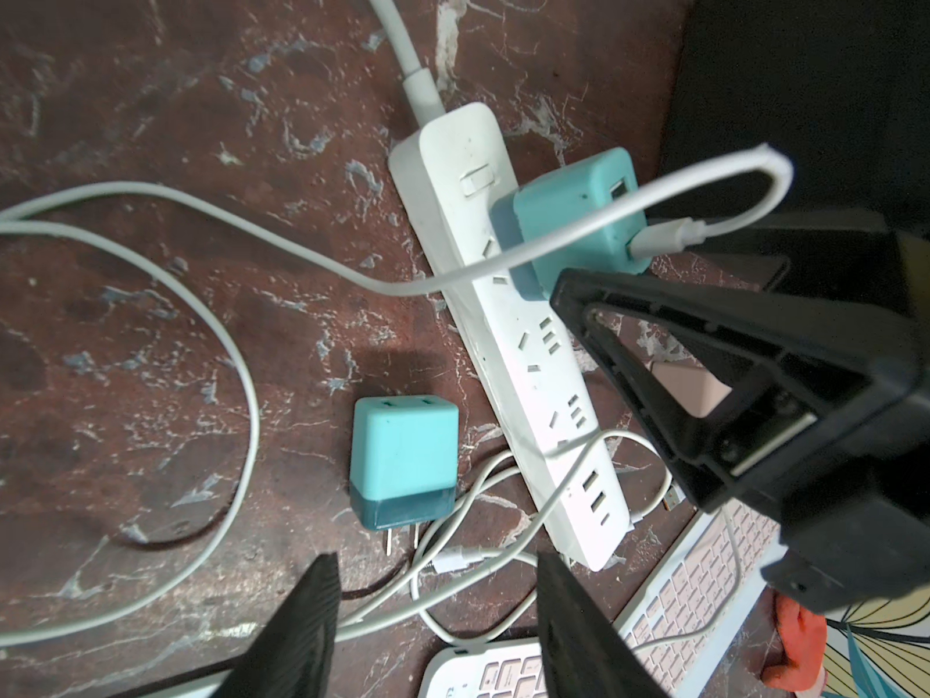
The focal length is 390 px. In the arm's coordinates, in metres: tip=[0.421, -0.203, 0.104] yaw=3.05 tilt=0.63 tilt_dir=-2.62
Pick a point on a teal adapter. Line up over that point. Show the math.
Teal adapter: at (407, 427)
Spot straight below the gripper: (344, 464)
Error right in the image ≈ 0.021 m
Error up in the image ≈ 0.015 m
Image right, in the arm's axes = (cos(yaw), sin(yaw)) = (cos(3.05), sin(3.05)) = (-0.996, 0.091)
Image up, in the arm's axes = (-sin(yaw), cos(yaw)) = (-0.091, -0.996)
Move = error right × image right + error up × image up = 0.021 × (-0.996, 0.091) + 0.015 × (-0.091, -0.996) = (-0.022, -0.013) m
New position = tip + move = (0.421, -0.203) + (-0.022, -0.013) = (0.399, -0.216) m
Distance to move = √((-0.022)² + (-0.013)²) = 0.026 m
Already lined up (within 0.02 m)? 0.026 ≥ 0.02, so no
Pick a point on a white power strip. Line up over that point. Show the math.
White power strip: at (450, 166)
Spot straight below the gripper: (344, 464)
Error right in the image ≈ 0.038 m
Error up in the image ≈ 0.107 m
Image right, in the arm's axes = (cos(yaw), sin(yaw)) = (cos(3.05), sin(3.05)) = (-0.996, 0.091)
Image up, in the arm's axes = (-sin(yaw), cos(yaw)) = (-0.091, -0.996)
Move = error right × image right + error up × image up = 0.038 × (-0.996, 0.091) + 0.107 × (-0.091, -0.996) = (-0.048, -0.103) m
New position = tip + move = (0.421, -0.203) + (-0.048, -0.103) = (0.373, -0.306) m
Distance to move = √((-0.048)² + (-0.103)²) = 0.114 m
Already lined up (within 0.02 m)? 0.114 ≥ 0.02, so no
